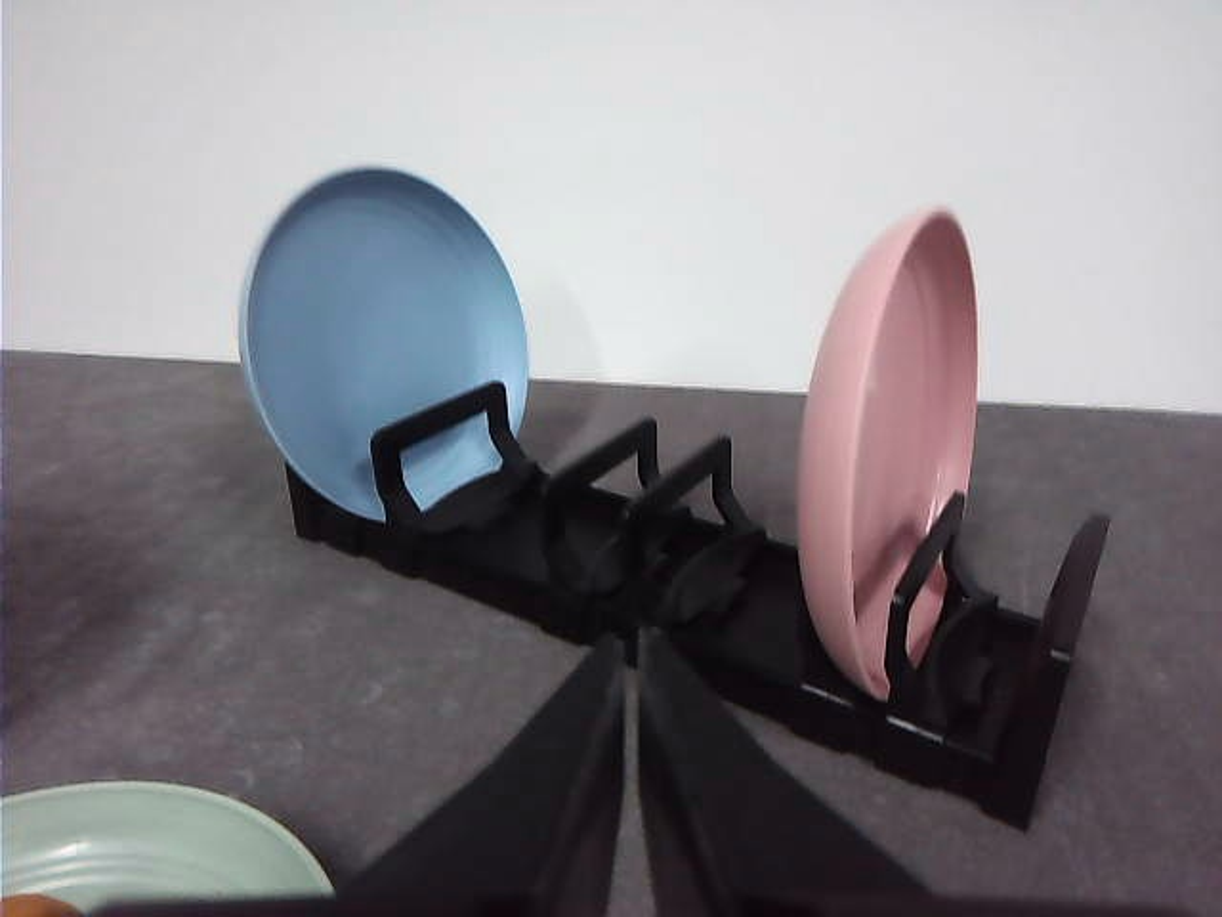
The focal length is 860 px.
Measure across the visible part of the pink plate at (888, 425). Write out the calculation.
Real span: about 17.1 cm
Edges: (856, 683), (915, 215)
Span in pixels = sqrt((915 - 856)^2 + (683 - 215)^2) = 472 px
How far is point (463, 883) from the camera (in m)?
0.068
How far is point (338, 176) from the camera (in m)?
0.456
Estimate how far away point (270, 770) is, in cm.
34.2
